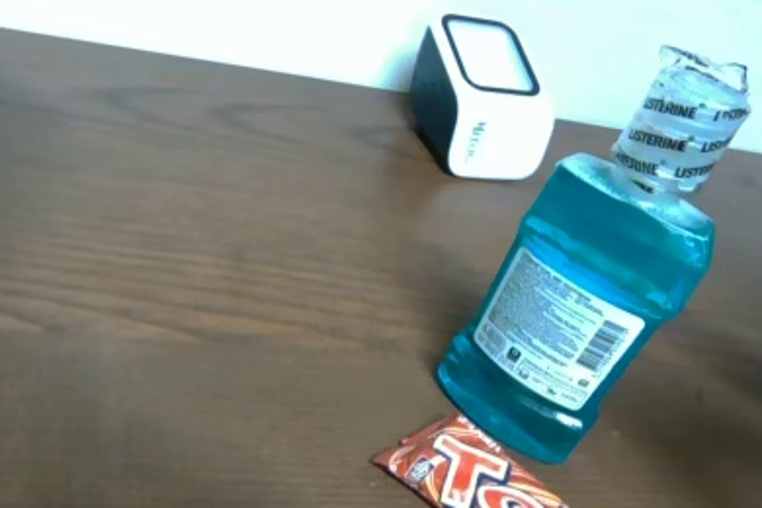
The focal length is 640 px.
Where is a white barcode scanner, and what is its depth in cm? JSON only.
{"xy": [481, 102], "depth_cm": 46.5}
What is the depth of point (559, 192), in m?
0.246
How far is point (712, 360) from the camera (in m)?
0.404
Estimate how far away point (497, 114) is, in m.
0.470
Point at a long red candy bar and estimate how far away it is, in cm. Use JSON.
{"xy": [450, 464], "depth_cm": 28.3}
